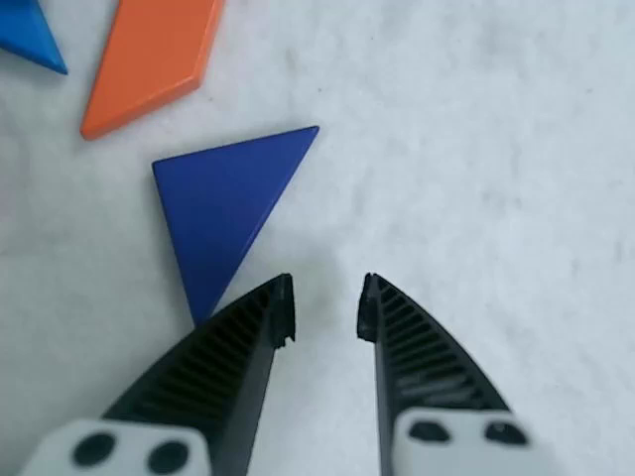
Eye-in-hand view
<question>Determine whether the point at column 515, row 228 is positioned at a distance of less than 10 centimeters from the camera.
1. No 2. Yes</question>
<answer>1.</answer>
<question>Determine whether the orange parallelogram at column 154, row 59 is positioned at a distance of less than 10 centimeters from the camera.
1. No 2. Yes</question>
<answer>1.</answer>
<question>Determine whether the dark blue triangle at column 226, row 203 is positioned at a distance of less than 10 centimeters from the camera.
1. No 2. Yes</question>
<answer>1.</answer>
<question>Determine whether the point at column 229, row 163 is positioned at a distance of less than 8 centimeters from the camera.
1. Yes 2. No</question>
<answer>2.</answer>
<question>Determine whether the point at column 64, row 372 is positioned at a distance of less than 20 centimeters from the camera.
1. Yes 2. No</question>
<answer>1.</answer>
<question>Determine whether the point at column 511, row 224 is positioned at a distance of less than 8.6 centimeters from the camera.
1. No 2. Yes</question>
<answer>1.</answer>
